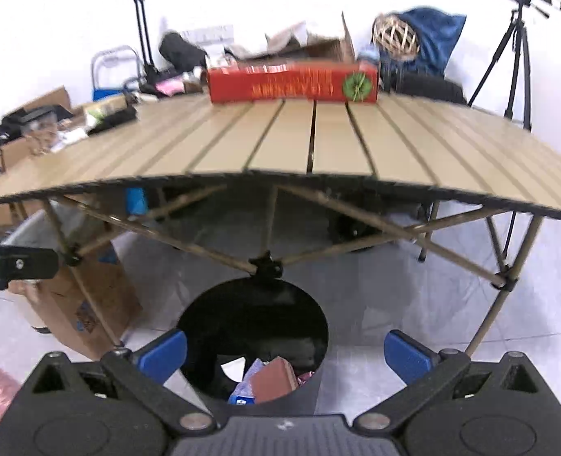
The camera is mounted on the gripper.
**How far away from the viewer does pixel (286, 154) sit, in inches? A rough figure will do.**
It's roughly 12 in from the lens.

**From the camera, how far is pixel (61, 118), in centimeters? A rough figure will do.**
105 cm from the camera.

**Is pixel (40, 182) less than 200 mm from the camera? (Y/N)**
N

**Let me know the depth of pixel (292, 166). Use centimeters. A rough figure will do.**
28 cm from the camera.

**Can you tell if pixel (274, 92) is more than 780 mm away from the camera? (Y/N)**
N

